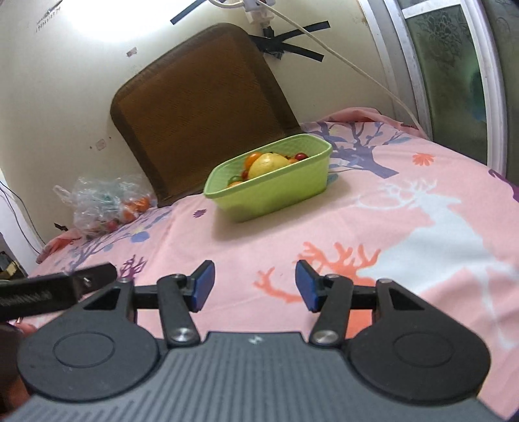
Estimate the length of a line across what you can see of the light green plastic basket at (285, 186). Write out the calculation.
Real size ~ 14.5 cm
Edges: (213, 200), (330, 155)
Apparent size = sqrt((330 - 213)**2 + (200 - 155)**2) = 125 px
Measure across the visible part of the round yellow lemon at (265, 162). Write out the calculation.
Real size ~ 4.6 cm
Edges: (249, 169), (283, 156)
Apparent size = sqrt((283 - 249)**2 + (169 - 156)**2) = 36 px
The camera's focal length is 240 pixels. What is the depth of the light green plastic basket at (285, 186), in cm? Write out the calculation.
Depth = focal length * real size / apparent size = 240 * 14.5 / 125 = 27.8 cm
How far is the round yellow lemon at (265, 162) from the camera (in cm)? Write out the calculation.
Depth = focal length * real size / apparent size = 240 * 4.6 / 36 = 30.7 cm
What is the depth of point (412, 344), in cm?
4.5
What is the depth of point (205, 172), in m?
0.543
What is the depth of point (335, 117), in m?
0.491
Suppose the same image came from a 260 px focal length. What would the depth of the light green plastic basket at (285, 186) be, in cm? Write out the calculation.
Depth = focal length * real size / apparent size = 260 * 14.5 / 125 = 30.2 cm
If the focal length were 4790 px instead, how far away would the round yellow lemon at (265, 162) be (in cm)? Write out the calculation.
Depth = focal length * real size / apparent size = 4790 * 4.6 / 36 = 612.1 cm
